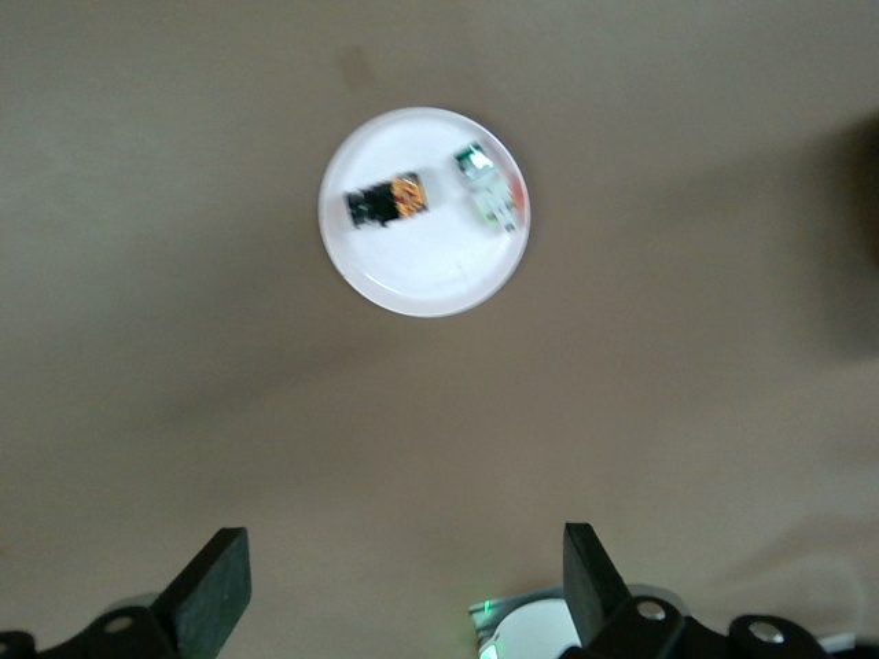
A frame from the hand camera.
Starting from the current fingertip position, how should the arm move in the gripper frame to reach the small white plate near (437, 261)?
The fingertips need to go 0.004 m right, 0.102 m up and 0.351 m forward.
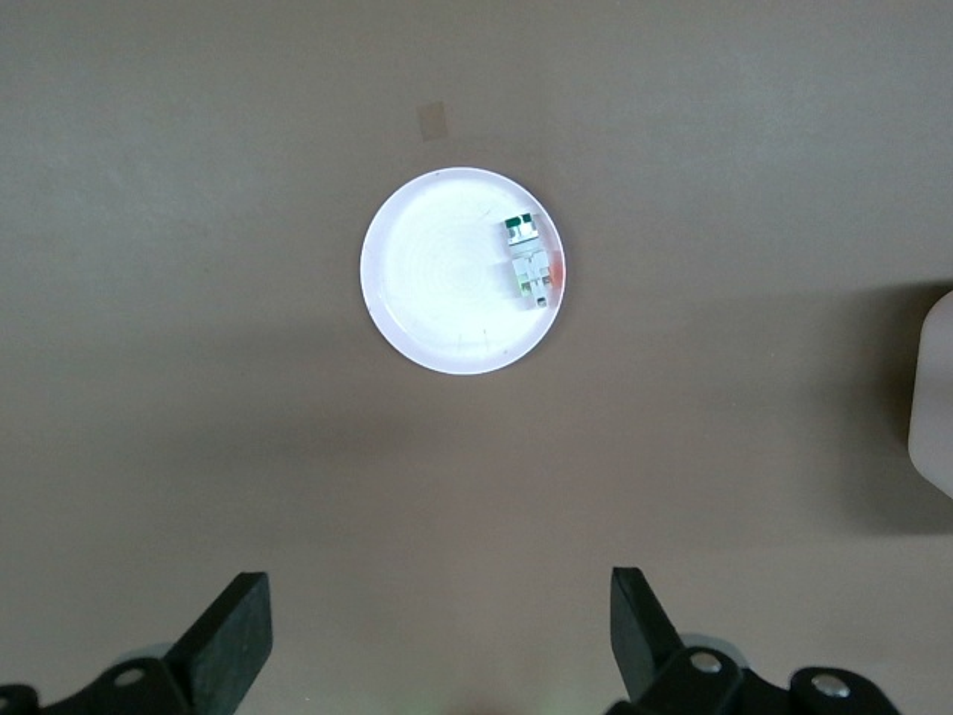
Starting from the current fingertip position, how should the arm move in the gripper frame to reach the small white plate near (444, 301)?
The fingertips need to go 0.024 m left, 0.087 m up and 0.384 m forward.
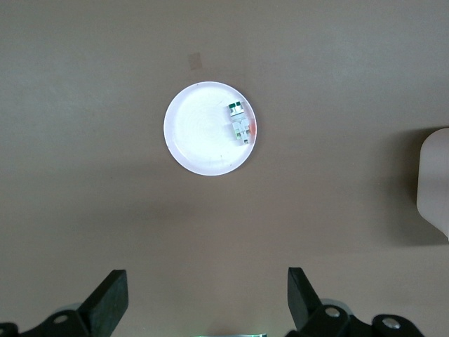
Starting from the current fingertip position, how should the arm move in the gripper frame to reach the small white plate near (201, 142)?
The fingertips need to go 0.041 m left, 0.087 m up and 0.402 m forward.
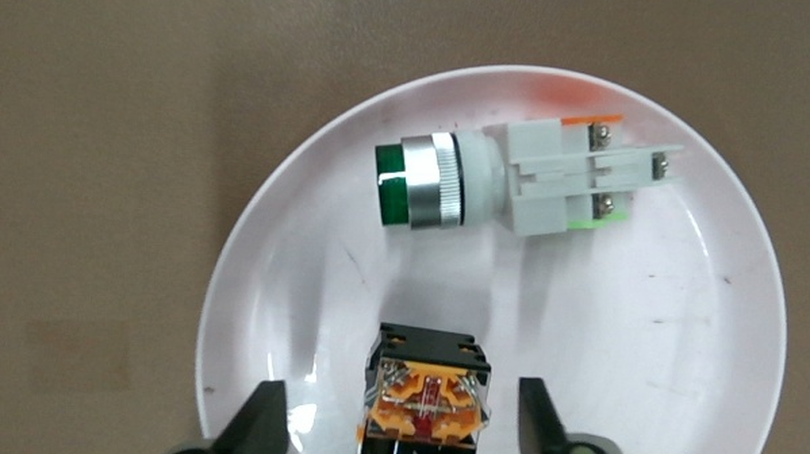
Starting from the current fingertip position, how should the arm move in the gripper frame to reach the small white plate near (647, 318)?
The fingertips need to go 0.084 m right, 0.020 m up and 0.020 m forward.
